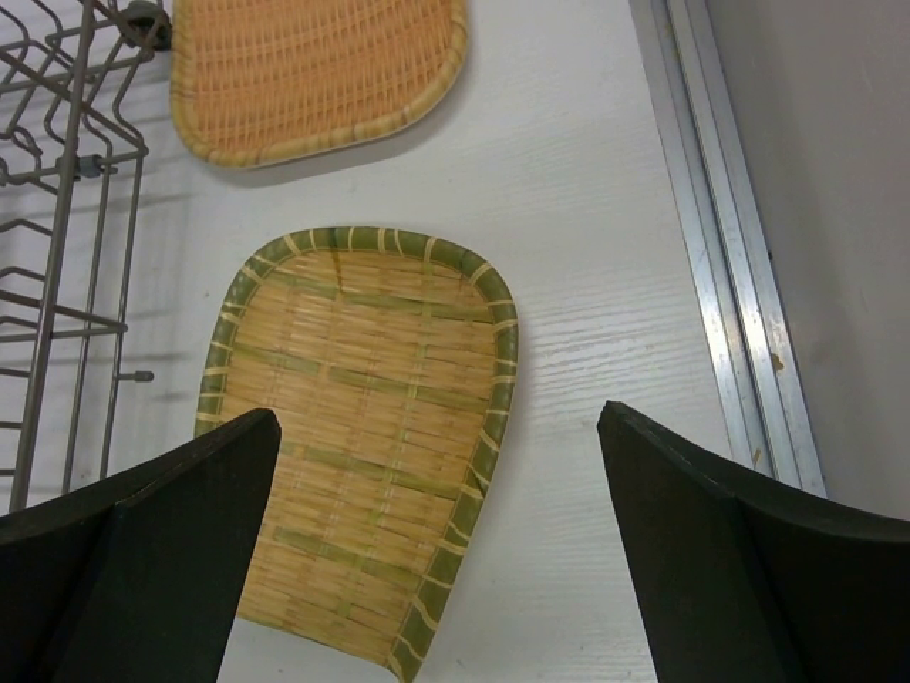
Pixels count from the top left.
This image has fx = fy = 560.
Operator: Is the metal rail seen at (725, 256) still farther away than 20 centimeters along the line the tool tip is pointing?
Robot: no
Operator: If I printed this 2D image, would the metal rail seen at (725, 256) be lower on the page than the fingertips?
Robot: no
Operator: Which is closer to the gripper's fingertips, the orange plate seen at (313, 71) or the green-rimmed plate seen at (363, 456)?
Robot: the green-rimmed plate
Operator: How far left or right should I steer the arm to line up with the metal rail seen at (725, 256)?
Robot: 14.7 centimeters to the right
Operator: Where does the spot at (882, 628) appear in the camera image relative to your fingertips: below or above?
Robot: below
